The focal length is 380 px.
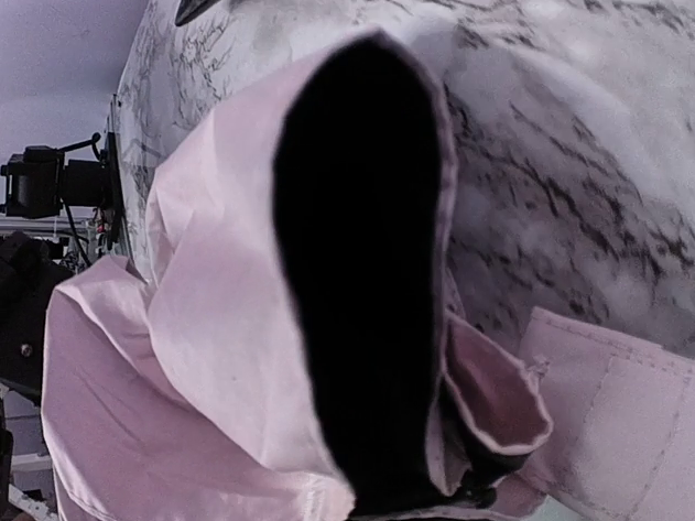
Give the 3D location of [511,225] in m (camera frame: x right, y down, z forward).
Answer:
(0.036, -0.008, 0.078)

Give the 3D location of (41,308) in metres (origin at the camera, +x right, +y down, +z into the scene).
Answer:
(-0.146, 0.024, 0.140)

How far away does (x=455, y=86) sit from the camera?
87 mm

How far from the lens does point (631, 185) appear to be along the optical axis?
0.192ft

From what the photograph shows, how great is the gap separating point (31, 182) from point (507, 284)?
1.599 ft

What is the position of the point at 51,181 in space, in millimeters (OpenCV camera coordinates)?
(-359, -96, 357)

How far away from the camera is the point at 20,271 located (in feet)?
0.436

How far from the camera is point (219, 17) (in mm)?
198

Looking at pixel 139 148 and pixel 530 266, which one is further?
pixel 139 148

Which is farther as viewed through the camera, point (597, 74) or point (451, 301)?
point (451, 301)

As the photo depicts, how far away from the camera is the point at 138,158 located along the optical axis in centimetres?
32.4

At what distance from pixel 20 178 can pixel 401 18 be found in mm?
455

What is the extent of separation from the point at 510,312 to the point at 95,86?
718mm

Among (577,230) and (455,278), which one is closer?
(577,230)

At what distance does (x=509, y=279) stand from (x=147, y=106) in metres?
0.364

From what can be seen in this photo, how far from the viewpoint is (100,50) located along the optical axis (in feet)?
1.529

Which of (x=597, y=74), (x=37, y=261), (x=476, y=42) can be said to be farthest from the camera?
(x=37, y=261)

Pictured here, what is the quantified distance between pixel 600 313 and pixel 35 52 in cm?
73.0

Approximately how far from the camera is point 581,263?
6.7 cm

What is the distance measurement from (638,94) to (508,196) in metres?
0.037

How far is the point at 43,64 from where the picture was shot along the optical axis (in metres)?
0.425

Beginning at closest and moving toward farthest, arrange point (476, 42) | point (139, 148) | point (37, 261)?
point (476, 42)
point (37, 261)
point (139, 148)

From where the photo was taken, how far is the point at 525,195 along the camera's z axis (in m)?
0.075
